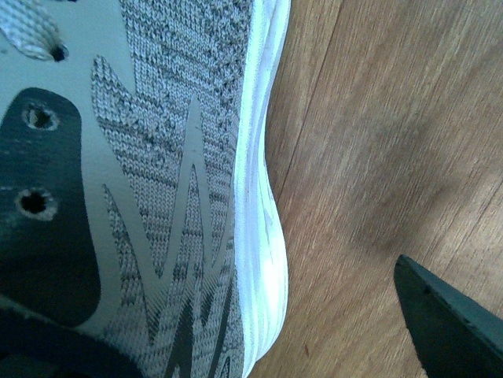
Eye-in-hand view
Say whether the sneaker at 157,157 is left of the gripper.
Yes
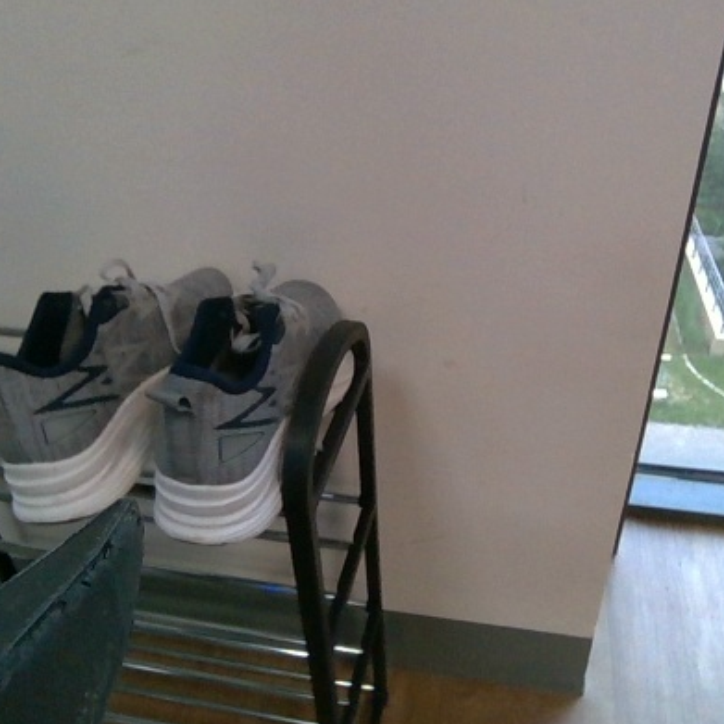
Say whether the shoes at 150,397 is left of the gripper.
Yes
